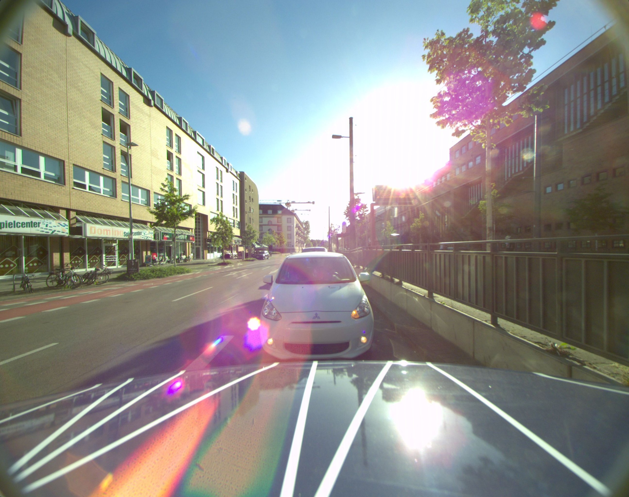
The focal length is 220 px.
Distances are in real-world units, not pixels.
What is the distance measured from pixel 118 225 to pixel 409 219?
63.0 m

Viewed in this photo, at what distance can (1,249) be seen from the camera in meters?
12.9

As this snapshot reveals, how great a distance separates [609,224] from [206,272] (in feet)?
113

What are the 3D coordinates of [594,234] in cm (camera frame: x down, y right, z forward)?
(-141, 2420, 1915)

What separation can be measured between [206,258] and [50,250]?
817 inches

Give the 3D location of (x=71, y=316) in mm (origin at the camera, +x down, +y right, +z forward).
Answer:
(1877, -7067, 6388)

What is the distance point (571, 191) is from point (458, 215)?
19.9 metres

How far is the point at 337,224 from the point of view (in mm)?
37400

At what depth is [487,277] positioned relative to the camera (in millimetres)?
2594

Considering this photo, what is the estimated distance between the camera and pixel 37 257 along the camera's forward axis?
14492mm

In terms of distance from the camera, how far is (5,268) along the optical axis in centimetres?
1304

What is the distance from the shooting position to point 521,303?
2.16 metres

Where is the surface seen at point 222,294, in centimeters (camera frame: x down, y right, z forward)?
(172, -367, 868)

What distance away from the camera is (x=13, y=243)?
13424 mm

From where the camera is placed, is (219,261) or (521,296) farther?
(219,261)

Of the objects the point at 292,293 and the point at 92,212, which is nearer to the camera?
the point at 292,293

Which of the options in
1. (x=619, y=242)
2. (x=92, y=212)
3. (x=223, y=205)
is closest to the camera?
(x=92, y=212)

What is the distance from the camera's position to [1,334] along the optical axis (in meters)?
5.03

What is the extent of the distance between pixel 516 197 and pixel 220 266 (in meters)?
39.4

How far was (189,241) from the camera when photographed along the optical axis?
29.3m

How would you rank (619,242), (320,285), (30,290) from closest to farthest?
(320,285)
(30,290)
(619,242)

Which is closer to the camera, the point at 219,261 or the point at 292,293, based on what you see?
the point at 292,293

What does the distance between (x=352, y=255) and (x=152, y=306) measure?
30.1 feet
